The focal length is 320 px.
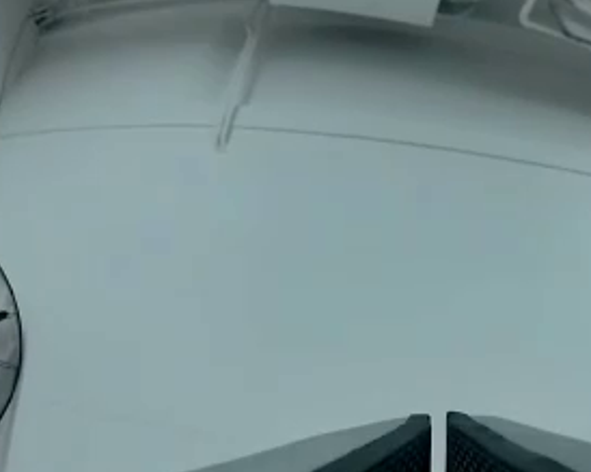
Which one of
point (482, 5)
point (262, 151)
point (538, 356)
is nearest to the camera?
point (538, 356)

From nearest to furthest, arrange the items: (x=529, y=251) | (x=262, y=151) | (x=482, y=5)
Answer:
1. (x=529, y=251)
2. (x=262, y=151)
3. (x=482, y=5)

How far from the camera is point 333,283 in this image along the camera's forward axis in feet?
3.592

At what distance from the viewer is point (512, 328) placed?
3.027ft

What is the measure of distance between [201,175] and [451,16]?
1.613 meters

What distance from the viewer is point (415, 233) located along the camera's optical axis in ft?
3.713

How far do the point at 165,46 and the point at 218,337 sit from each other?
1639 millimetres

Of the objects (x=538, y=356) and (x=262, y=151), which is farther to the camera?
(x=262, y=151)

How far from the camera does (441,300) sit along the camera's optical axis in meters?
1.010

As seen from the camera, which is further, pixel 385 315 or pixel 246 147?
pixel 246 147

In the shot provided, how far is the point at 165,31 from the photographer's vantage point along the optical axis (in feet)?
6.176

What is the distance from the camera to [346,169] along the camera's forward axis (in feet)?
4.239

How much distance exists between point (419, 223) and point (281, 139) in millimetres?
674

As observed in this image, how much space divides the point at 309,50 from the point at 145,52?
3.035 feet

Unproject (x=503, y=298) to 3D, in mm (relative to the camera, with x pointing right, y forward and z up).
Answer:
(722, 974, -226)

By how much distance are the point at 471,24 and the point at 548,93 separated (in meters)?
0.665

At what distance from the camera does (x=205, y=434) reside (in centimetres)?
94.7

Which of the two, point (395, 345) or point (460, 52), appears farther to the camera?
point (460, 52)

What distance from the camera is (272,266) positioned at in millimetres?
1150

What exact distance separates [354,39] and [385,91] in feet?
1.590

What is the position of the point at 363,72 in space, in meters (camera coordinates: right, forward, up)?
(0.305, 1.596, 0.858)

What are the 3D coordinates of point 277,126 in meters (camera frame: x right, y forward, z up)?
(-0.093, 1.430, 0.470)

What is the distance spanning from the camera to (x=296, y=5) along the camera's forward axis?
1545 mm
